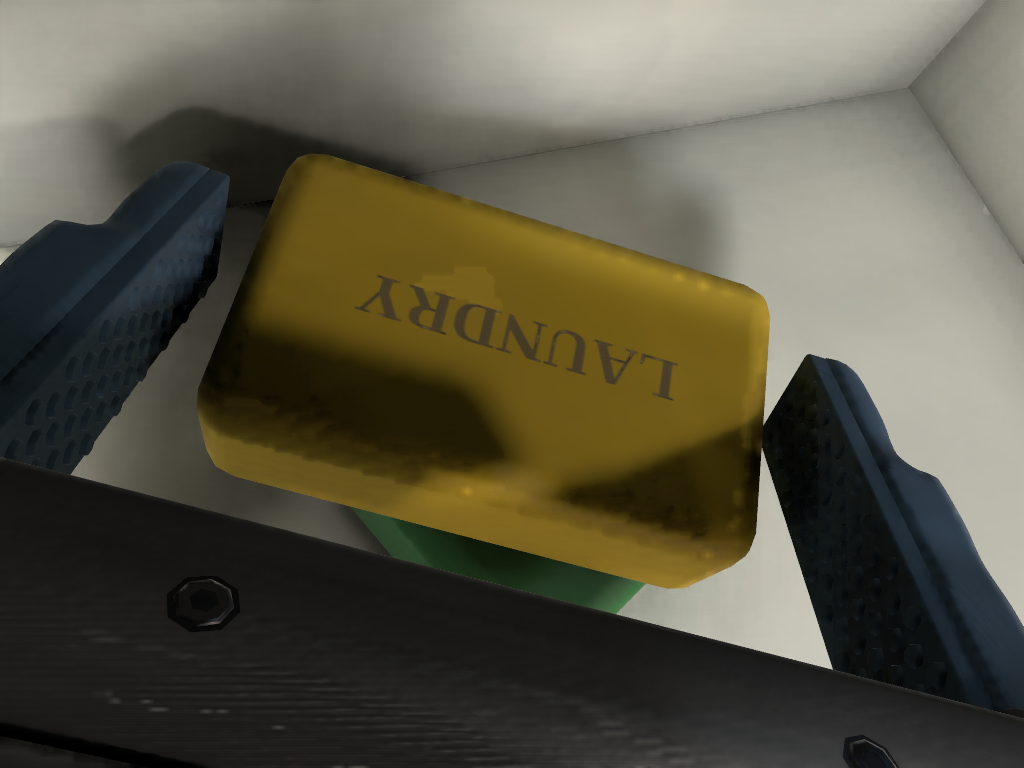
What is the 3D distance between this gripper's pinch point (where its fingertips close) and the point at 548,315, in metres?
0.016

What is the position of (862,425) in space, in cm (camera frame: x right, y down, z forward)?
(5.6, 0.7, 13.6)

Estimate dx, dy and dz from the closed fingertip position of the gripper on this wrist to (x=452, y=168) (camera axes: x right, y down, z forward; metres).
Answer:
(-0.016, -0.043, 0.067)

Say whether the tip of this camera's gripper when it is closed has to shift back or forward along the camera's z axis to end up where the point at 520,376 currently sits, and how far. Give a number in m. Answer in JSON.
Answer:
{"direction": "back", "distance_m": 0.021}

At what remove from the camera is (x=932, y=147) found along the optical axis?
26.6 cm

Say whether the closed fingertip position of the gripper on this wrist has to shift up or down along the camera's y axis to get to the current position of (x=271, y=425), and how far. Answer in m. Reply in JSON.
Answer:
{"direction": "down", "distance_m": 0.018}

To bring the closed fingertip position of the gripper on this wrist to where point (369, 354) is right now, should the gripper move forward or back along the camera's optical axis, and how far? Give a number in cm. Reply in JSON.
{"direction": "back", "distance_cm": 2.5}

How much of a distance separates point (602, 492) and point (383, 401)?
0.035m

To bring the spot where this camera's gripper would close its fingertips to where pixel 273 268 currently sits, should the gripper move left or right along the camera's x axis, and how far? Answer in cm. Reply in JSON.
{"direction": "left", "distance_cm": 3.7}

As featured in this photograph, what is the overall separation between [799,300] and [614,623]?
179mm

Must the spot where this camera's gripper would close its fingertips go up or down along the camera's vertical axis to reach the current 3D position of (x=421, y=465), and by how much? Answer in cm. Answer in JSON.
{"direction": "down", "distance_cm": 2.4}

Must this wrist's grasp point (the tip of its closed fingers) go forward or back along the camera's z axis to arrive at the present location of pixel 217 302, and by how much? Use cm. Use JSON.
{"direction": "forward", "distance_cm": 3.7}

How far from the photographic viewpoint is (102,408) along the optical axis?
108mm

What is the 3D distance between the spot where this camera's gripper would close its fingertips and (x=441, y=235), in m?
0.022

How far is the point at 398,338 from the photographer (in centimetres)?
12.9

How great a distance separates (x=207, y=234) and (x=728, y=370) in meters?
0.087

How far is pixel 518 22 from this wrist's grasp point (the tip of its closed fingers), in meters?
0.070

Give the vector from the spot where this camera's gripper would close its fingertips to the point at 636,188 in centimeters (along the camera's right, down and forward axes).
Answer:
(3.3, -4.0, 7.9)

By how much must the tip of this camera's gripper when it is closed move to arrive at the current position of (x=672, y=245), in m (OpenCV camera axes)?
(0.042, -0.024, 0.074)

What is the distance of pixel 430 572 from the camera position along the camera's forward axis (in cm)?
6.6
